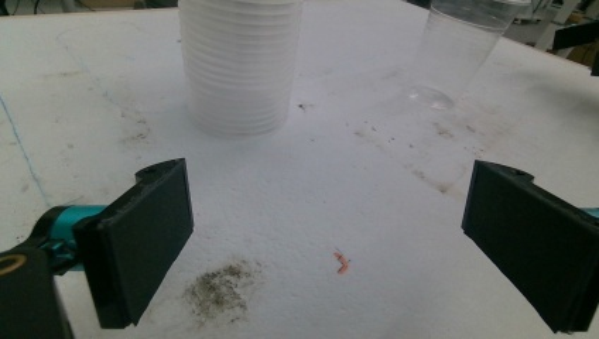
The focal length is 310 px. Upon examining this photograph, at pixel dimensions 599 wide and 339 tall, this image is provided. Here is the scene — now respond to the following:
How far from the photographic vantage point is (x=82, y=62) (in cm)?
24.4

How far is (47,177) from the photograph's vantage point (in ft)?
0.50

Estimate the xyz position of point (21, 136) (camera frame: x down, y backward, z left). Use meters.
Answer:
(-0.019, -0.173, 0.158)

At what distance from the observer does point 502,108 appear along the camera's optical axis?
1.002ft

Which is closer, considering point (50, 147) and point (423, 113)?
point (50, 147)

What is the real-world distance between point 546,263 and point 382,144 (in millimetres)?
156

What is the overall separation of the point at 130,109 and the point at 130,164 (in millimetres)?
58

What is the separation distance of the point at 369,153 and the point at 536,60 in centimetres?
42.3

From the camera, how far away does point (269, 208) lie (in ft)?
0.53

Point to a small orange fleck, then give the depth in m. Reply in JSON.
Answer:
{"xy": [342, 263], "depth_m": 0.144}

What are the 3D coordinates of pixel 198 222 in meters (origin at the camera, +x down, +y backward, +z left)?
(0.026, -0.148, 0.049)

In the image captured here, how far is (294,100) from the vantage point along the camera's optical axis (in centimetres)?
25.0

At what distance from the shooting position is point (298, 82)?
276 millimetres

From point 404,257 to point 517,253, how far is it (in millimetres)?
75

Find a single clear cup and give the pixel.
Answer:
[464, 48]

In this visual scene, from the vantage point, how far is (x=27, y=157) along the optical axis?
0.16 metres

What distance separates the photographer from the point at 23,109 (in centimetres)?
19.0

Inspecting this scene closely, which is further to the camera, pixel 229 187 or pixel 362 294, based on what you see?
pixel 229 187

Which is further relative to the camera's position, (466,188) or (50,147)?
(466,188)
